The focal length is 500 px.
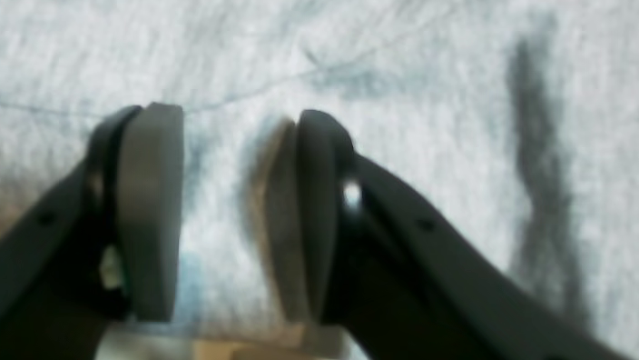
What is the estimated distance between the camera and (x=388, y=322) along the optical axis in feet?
0.27

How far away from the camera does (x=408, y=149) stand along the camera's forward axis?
0.12 metres

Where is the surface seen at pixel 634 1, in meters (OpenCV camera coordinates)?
(0.079, -0.045, 0.142)

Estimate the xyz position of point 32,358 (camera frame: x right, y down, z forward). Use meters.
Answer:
(-0.040, 0.025, 0.063)

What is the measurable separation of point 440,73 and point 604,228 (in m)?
0.05

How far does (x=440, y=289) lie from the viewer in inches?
2.72

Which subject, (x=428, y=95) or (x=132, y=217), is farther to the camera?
(x=428, y=95)

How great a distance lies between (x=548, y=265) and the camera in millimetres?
128

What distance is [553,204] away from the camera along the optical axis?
0.13 meters

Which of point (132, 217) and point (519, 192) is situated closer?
point (132, 217)

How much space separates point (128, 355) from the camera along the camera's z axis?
0.11m

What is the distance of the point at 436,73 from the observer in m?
0.12

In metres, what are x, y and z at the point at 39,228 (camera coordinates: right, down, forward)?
(-0.044, 0.008, 0.073)

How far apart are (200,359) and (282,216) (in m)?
0.04

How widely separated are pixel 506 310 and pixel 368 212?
2.7 centimetres

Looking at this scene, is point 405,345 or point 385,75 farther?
point 385,75

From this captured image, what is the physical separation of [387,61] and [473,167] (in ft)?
0.11

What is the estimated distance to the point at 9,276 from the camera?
63 mm

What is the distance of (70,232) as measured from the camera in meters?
0.07

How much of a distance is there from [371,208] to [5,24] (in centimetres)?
9.0

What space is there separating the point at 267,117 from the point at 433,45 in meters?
0.04
